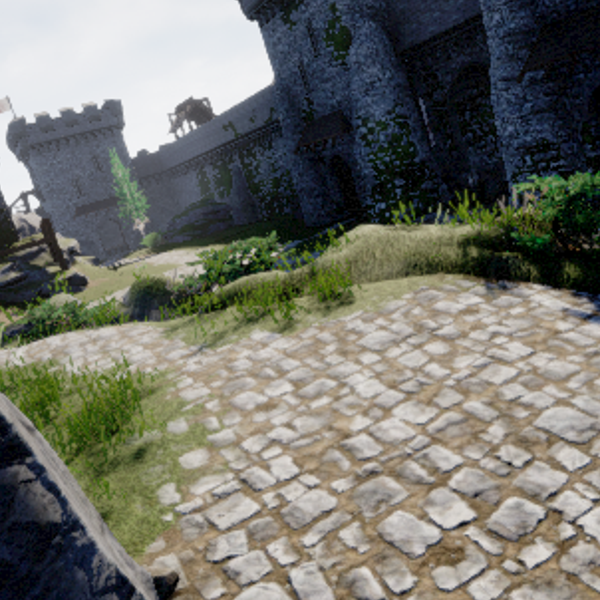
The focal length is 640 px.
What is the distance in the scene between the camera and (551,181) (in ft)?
27.9

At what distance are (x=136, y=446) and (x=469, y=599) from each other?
11.9ft

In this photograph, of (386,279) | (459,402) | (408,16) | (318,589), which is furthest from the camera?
(408,16)

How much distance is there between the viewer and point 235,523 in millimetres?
4975

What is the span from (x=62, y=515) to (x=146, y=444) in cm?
399

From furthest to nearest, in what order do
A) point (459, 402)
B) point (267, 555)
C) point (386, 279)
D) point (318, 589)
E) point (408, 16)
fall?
1. point (408, 16)
2. point (386, 279)
3. point (459, 402)
4. point (267, 555)
5. point (318, 589)

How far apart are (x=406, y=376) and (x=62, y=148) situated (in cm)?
7542

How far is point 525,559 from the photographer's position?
406 centimetres

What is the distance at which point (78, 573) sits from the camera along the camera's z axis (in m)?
2.57

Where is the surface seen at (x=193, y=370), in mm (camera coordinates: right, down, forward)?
(-1270, 839, 8401)

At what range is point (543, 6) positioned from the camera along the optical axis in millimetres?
20594

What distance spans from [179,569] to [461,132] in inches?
1219

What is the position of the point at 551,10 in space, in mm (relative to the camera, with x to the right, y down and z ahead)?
(8815, -10143, 20370)

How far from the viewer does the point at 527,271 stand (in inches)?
336

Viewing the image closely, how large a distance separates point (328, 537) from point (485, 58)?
92.3ft

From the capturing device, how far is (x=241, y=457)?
5835 mm

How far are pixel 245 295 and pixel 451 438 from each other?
20.4 ft

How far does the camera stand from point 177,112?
71.6 meters

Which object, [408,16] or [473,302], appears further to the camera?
[408,16]

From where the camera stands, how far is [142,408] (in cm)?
750

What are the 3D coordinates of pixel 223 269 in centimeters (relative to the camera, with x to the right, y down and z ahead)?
(-153, -72, 1386)

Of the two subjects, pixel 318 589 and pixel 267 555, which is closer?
pixel 318 589
